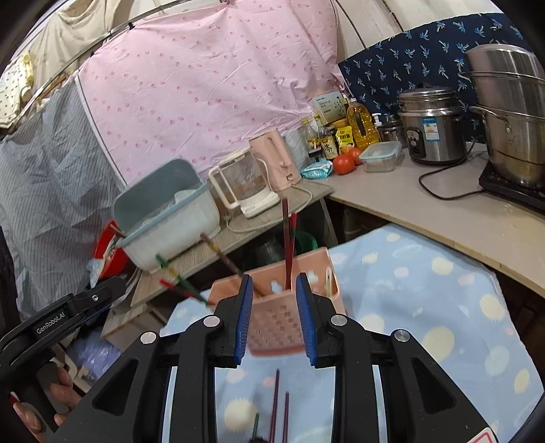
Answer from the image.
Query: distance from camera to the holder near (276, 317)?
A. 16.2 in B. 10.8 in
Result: B.
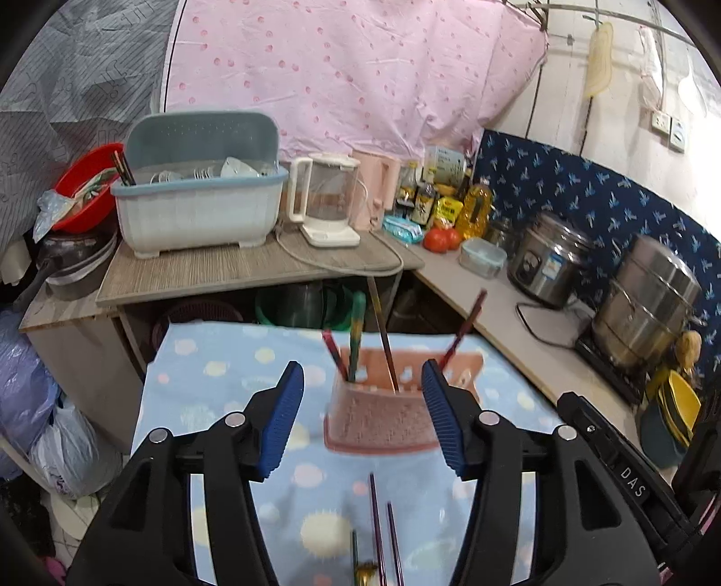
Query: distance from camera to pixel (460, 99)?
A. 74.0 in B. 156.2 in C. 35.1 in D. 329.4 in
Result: C.
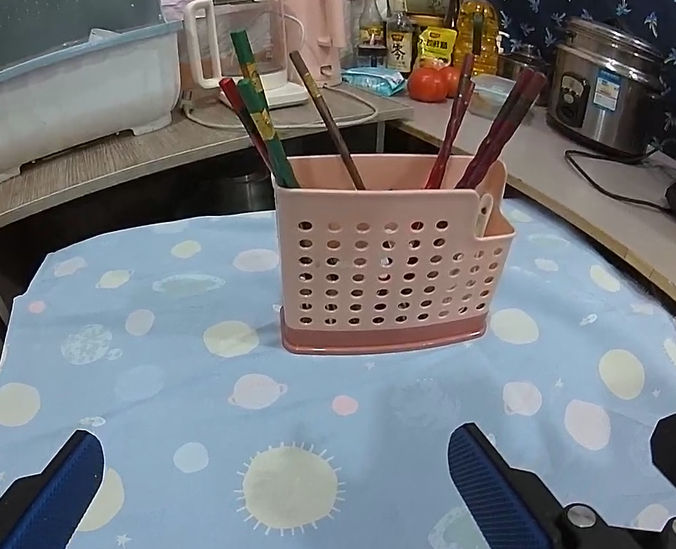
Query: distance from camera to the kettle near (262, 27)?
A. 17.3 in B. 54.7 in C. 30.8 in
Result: C.
